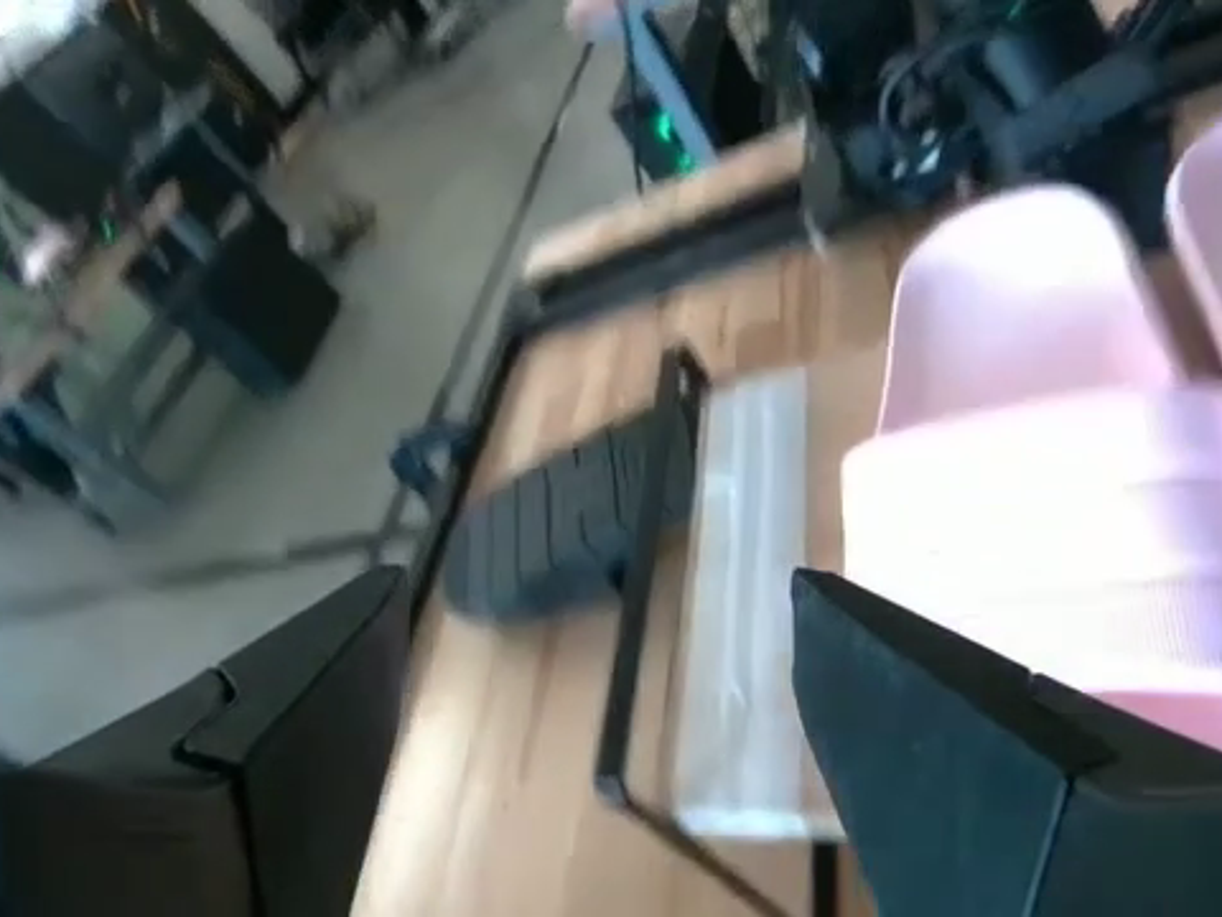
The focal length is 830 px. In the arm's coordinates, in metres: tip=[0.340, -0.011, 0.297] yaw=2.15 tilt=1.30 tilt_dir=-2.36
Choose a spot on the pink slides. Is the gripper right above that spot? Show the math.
Pink slides: at (1067, 434)
Going straight down, the gripper lands: below the picture
Offset right in the picture ≈ 0.075 m
Offset up in the picture ≈ 0.082 m
Picture right, in the arm's axes = (cos(yaw), sin(yaw)) = (cos(2.15), sin(2.15)) = (-0.547, 0.837)
Picture up, in the arm's axes = (-sin(yaw), cos(yaw)) = (-0.837, -0.547)
Move = offset right · picture right + offset up · picture up = 0.075 · (-0.547, 0.837) + 0.082 · (-0.837, -0.547) = (-0.110, 0.018) m
Target = tip + move = (0.340, -0.011) + (-0.110, 0.018) = (0.230, 0.007) m
Distance to move = √((-0.110)² + 0.018²) = 0.111 m
Lined up (within 0.02 m)? 0.111 ≥ 0.02, so no
